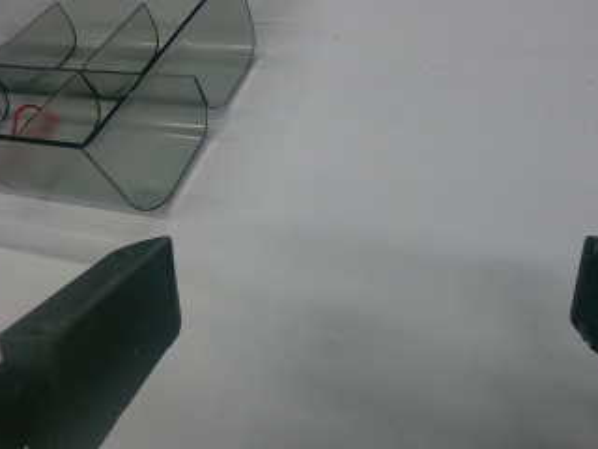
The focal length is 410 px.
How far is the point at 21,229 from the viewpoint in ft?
0.592

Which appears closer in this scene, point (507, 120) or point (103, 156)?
point (103, 156)

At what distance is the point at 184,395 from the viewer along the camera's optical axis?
4.96 inches

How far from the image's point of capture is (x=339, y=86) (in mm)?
197

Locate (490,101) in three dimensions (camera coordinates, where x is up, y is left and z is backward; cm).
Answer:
(5.4, -8.5, -17.2)

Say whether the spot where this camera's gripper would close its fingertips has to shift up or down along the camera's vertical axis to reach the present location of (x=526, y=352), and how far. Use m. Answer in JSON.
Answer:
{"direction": "down", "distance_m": 0.031}

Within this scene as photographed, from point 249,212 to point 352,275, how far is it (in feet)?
0.164

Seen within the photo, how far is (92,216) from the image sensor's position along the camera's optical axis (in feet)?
0.580

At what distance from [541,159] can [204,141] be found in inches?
5.67

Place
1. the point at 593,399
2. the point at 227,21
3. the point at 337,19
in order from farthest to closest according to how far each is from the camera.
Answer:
the point at 337,19 > the point at 227,21 > the point at 593,399

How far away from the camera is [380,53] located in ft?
0.678

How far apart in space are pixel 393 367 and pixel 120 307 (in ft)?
0.259

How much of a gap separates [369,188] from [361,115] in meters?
0.043

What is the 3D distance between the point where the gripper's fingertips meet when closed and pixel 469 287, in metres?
0.042

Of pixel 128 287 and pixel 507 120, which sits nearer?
pixel 128 287

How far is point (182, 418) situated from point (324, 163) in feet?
0.344

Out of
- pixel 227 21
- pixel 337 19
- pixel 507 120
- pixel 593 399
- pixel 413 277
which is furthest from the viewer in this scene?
pixel 337 19

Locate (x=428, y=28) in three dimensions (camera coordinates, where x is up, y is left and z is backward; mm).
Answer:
(105, -70, -211)

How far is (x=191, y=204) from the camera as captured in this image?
170 millimetres

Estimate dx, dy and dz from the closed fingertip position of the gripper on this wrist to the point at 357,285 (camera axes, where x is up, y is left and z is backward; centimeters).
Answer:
(-1.4, -0.1, -2.4)

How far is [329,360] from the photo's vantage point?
0.123 metres

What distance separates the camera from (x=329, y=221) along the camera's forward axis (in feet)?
0.500

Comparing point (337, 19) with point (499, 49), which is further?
point (337, 19)

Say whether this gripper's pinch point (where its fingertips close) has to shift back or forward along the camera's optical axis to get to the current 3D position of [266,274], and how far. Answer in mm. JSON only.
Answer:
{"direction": "forward", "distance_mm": 34}

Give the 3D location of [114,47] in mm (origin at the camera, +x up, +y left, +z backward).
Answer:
(88, 91, -210)

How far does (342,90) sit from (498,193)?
0.294ft

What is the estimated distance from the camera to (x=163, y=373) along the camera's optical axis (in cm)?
13.1
